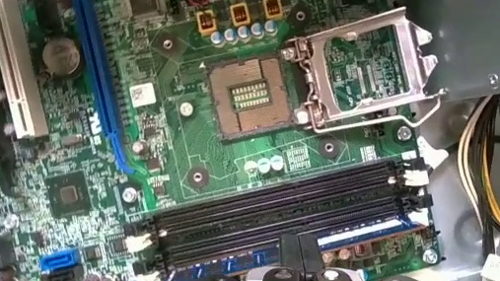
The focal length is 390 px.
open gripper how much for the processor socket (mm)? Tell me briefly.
Best guess: 40 mm.
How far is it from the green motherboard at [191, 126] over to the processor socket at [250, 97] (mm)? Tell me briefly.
Estimated: 37 mm.
